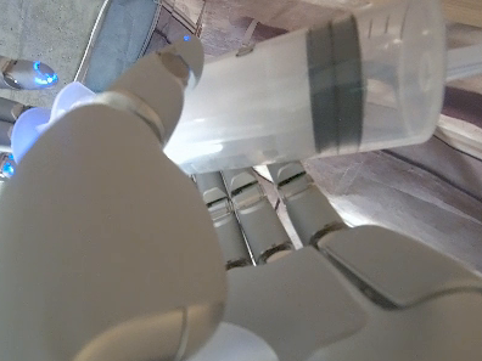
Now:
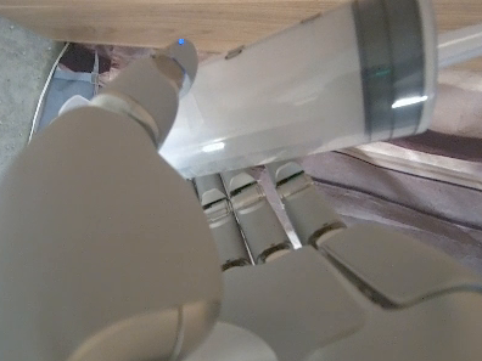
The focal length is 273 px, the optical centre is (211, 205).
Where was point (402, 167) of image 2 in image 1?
[481, 154]
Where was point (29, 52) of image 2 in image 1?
out of view
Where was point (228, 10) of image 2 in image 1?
out of view
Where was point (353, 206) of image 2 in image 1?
[414, 184]
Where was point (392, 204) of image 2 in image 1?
[458, 191]
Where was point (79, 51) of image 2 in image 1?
out of view
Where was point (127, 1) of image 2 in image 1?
out of view
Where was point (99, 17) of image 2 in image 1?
out of view
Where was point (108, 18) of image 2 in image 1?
out of view
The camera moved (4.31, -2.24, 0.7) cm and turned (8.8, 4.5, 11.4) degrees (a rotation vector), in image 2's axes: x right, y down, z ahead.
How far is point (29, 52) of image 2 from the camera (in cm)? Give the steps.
Same point in image 1: out of view, so can't triangulate
Depth ≈ 77.3 cm
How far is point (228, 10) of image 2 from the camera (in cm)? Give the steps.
Same point in image 1: out of view, so can't triangulate
Depth ≈ 38.2 cm
